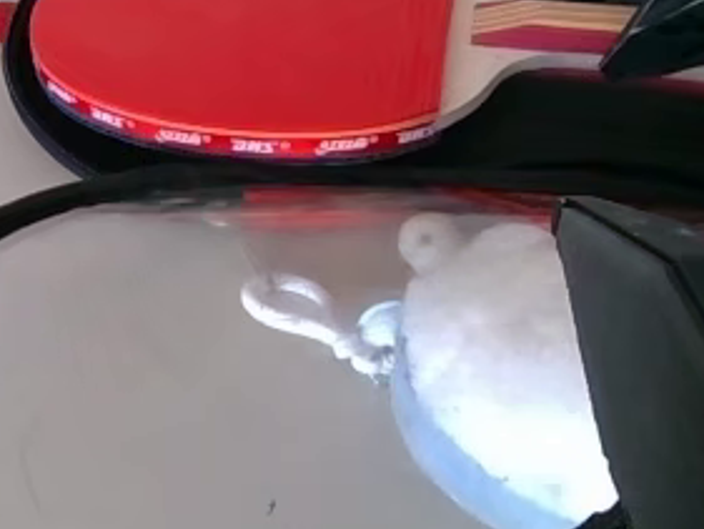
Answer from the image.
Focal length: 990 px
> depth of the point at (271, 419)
264 mm
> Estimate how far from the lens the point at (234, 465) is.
254 mm
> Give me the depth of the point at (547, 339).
210 mm
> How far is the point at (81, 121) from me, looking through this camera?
313 mm
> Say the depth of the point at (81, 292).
284 mm
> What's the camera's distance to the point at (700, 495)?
93 mm
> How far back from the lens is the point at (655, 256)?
104 mm
